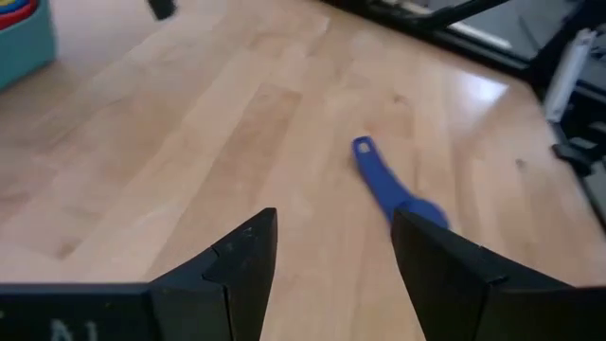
move needed by the fingertips to reach the light blue cup at (x=28, y=47), gripper frame
Measure in metres. 0.238 m to the left / 0.067 m up / 0.173 m forward.
